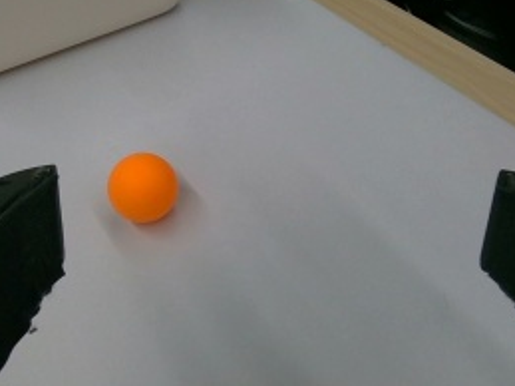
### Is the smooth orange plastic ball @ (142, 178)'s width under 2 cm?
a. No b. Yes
a

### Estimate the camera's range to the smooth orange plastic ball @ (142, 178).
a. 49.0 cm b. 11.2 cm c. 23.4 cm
c

